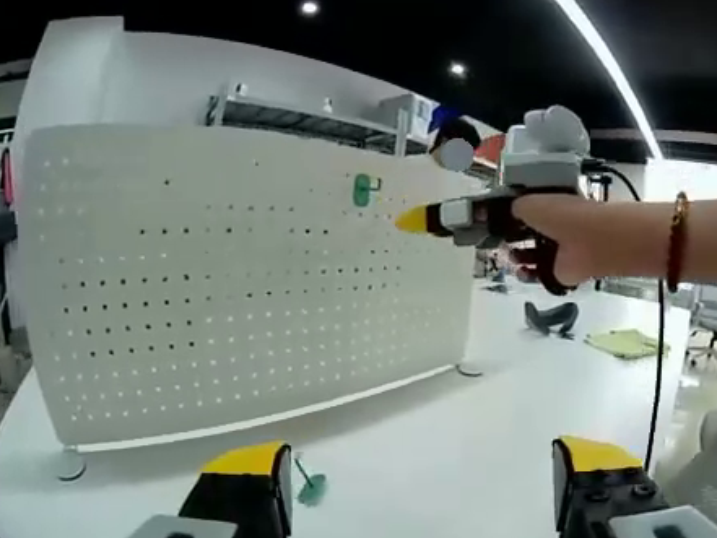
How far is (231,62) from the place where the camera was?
95.10 inches

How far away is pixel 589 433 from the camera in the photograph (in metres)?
0.374

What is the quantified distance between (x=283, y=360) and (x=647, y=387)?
2.256 feet

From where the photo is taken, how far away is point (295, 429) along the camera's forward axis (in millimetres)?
423

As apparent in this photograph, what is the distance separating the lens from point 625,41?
1882mm

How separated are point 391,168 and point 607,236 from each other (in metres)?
0.348

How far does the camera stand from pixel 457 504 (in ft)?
0.918

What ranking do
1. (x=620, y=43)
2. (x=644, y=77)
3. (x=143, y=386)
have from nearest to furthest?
(x=143, y=386)
(x=620, y=43)
(x=644, y=77)

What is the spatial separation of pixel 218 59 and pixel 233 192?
2.800 m

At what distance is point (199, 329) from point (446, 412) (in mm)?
366

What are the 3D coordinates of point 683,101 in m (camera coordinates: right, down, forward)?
(3.643, -2.090, 2.271)

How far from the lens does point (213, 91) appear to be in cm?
238.5

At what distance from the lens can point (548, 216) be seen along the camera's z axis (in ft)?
0.749

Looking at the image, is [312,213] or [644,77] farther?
[644,77]

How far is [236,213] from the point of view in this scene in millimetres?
380

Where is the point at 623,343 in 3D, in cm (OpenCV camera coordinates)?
(72.0, 20.3, 72.3)

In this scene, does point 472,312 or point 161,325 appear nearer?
point 161,325

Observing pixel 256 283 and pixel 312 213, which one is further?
pixel 312 213

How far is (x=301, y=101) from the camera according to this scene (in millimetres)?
2843

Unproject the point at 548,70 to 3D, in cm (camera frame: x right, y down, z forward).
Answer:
(198.4, -225.2, 291.2)

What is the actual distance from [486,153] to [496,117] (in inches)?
24.21

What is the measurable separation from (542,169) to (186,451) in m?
0.483

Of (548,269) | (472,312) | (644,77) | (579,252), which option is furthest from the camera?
(644,77)
